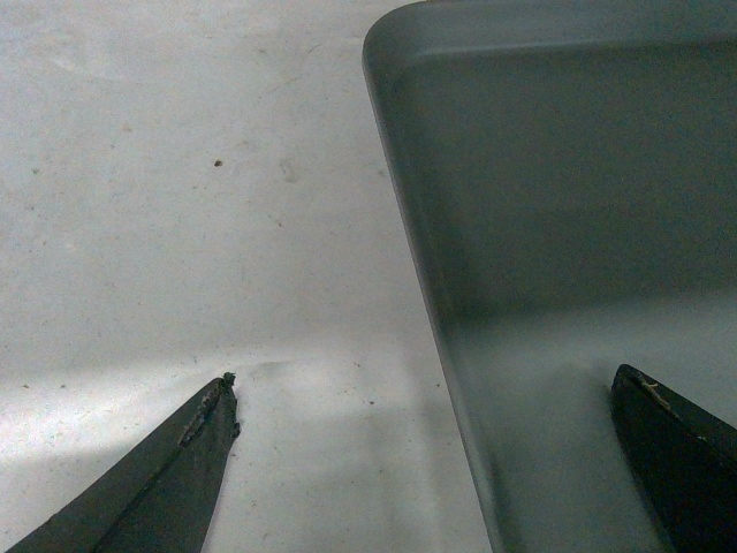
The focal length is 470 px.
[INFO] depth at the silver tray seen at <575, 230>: 5.3 in
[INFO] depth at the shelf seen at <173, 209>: 5.4 in
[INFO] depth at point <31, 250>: 5.1 in
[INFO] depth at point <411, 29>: 6.3 in
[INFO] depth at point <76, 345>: 4.5 in
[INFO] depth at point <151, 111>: 6.3 in
